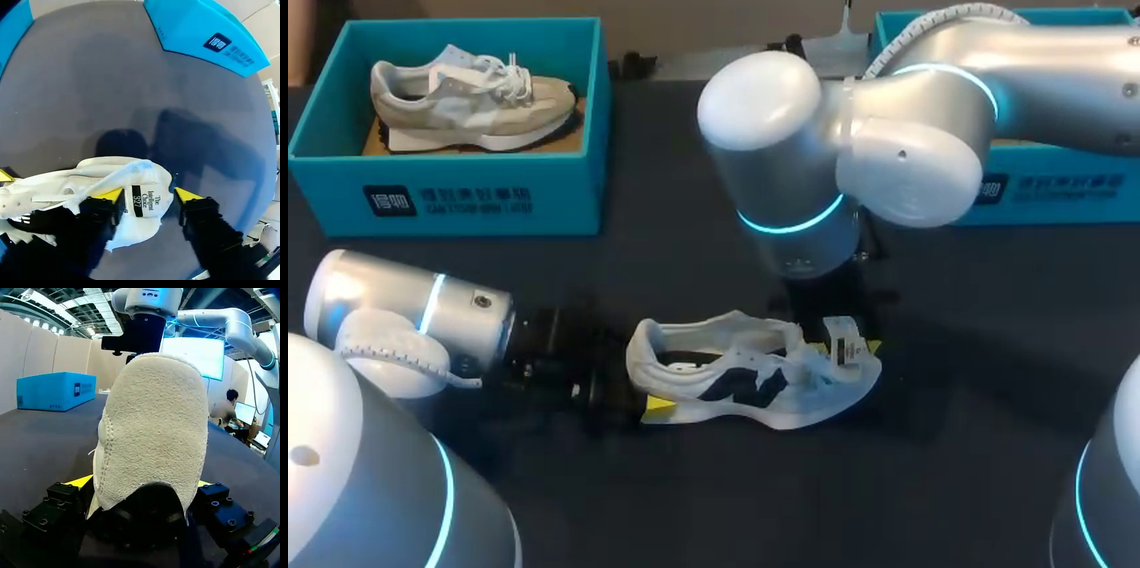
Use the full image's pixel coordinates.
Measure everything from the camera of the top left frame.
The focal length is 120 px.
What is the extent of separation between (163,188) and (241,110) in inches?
12.62

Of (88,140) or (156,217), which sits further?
(88,140)

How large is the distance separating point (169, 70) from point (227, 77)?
0.202m

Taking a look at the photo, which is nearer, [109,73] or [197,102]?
[109,73]

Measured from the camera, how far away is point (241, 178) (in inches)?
8.93

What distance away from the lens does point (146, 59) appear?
0.193m

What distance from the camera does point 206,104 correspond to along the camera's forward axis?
0.705 ft

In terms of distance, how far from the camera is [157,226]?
0.105 m

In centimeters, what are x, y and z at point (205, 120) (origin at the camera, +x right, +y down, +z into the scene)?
(12.3, -3.8, 20.9)

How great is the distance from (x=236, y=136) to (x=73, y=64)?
0.382m

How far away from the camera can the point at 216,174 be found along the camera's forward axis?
205 millimetres

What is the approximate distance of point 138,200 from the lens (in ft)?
0.351

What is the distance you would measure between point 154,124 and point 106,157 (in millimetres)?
85

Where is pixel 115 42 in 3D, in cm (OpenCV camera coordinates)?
(-5.2, -19.3, 18.3)

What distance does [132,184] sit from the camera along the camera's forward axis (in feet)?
0.350

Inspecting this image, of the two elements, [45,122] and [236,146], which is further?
[236,146]

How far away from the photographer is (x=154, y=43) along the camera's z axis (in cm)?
20.4
